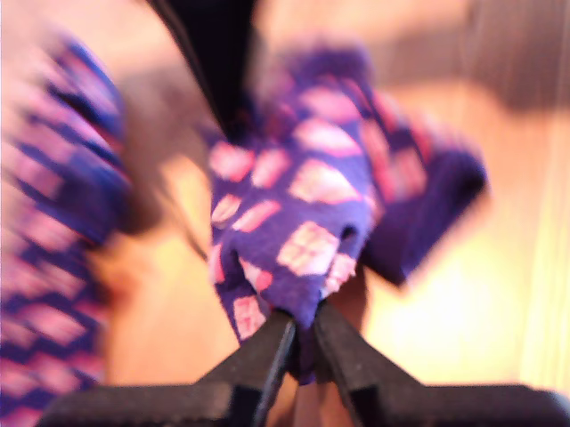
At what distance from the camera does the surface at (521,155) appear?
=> 8.3 in from the camera.
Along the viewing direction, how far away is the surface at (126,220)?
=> Its depth is about 10.2 in.
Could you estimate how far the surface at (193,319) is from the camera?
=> Close to 8.7 in.
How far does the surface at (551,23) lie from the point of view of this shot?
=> Maybe 9.4 in.
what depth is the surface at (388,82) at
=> That's 9.9 in.
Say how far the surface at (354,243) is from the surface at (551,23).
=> It comes to 8.2 in.
